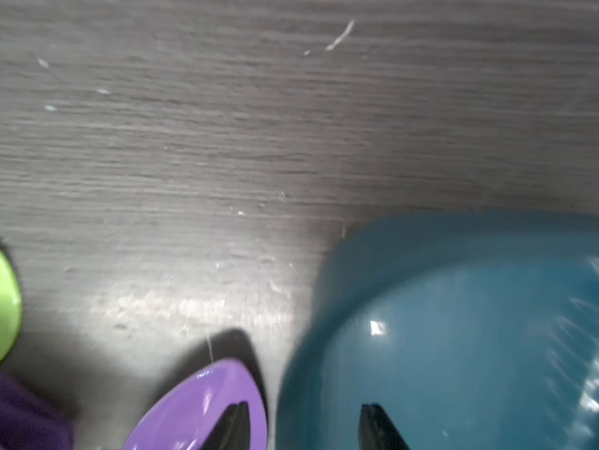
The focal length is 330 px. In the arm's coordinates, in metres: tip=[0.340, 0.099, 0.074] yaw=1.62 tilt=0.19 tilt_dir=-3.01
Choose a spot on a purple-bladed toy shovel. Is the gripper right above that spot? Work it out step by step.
Purple-bladed toy shovel: pixel (170, 434)
Where the gripper would land: (314, 319)
Gap right in the image ≈ -0.064 m
Gap up in the image ≈ -0.048 m
Image right, in the arm's axes = (cos(yaw), sin(yaw)) = (cos(1.62), sin(1.62)) = (-0.049, 0.999)
Image up, in the arm's axes = (-sin(yaw), cos(yaw)) = (-0.999, -0.049)
Move = gap right * image right + gap up * image up = -0.064 * (-0.049, 0.999) + (-0.048) * (-0.999, -0.049) = (0.051, -0.062) m
Target = tip + move = (0.340, 0.099) + (0.051, -0.062) = (0.391, 0.037) m
Length of the move = sqrt(0.051^2 + (-0.062)^2) = 0.080 m
Lined up (within 0.02 m)? 0.080 >= 0.02, so no
